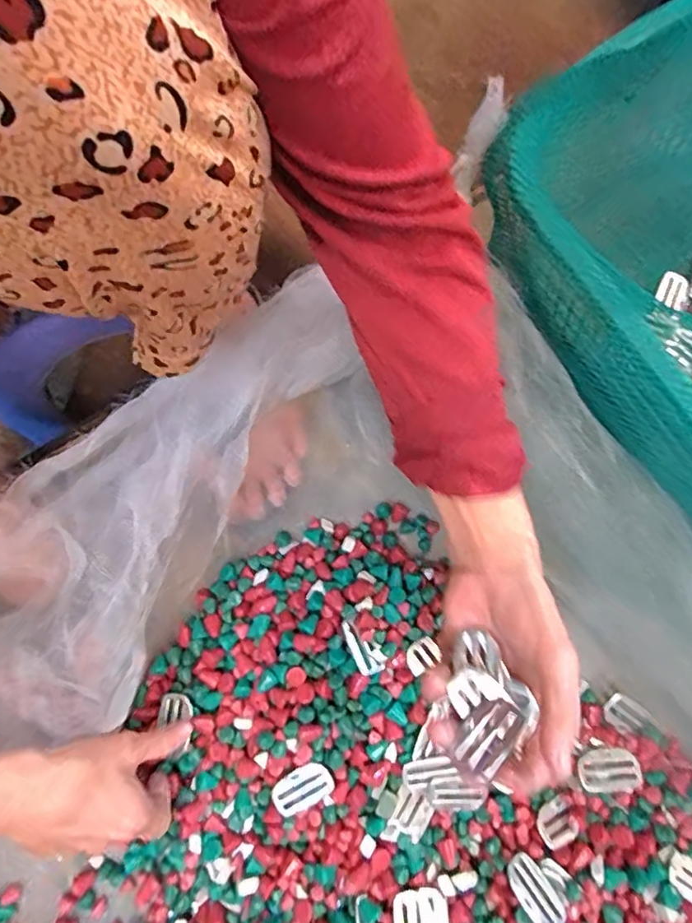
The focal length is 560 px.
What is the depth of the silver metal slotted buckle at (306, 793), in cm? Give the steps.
Endpoints: (273, 805), (330, 772)
Real size ≈ 4.9 cm
Size in the image = √((330 - 273)² + (805 - 772)²) = 66 px
Distance from the camera = focal length · real size / size in the image = 560 · 4.9 / 66 = 41.6 cm
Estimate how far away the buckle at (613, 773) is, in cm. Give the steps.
Endpoints: (576, 771), (642, 771)
Real size ≈ 5.0 cm
Size in the image = 642 - 576 = 66 px
Distance from the camera = focal length · real size / size in the image = 560 · 5.0 / 66 = 42.4 cm
